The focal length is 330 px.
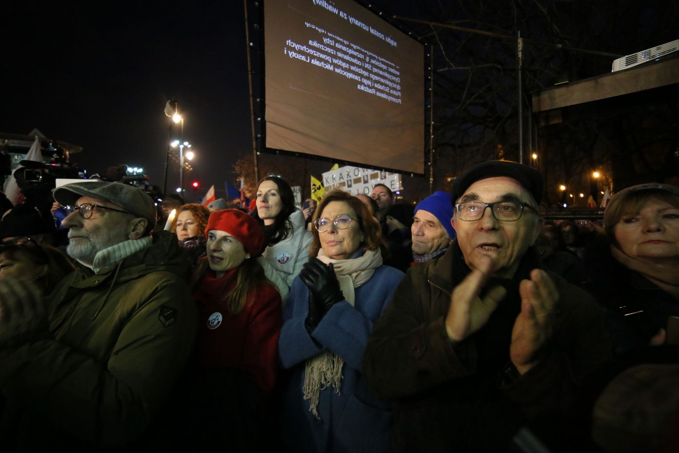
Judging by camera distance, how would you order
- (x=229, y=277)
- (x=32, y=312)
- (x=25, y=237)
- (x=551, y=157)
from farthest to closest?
1. (x=551, y=157)
2. (x=25, y=237)
3. (x=229, y=277)
4. (x=32, y=312)

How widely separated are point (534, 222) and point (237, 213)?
2093 millimetres

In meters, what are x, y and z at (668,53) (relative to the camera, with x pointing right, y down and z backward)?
(2.97, -1.56, -2.98)

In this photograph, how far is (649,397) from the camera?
49 centimetres

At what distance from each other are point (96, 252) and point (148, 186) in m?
1.80

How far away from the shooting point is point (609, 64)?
941 cm

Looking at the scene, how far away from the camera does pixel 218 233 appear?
258 centimetres

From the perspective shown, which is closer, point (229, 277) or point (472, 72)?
point (229, 277)

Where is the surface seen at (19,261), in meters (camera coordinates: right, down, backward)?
(-2.17, 0.24, -2.23)

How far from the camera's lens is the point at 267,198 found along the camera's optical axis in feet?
11.6

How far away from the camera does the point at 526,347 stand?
3.55 feet

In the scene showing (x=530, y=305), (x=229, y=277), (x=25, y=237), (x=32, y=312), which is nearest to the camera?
(x=530, y=305)

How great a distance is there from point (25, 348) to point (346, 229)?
5.88 feet

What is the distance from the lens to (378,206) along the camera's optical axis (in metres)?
4.79

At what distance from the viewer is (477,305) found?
1.19 meters

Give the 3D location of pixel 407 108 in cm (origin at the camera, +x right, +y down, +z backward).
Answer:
(122, -211, -592)

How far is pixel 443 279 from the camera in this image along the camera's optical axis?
1.43m

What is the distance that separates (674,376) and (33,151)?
6933mm

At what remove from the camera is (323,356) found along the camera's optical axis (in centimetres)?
198

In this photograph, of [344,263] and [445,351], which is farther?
[344,263]

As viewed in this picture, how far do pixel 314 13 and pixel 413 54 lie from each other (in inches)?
96.7

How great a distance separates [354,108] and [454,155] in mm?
7572

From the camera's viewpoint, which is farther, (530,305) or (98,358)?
(98,358)
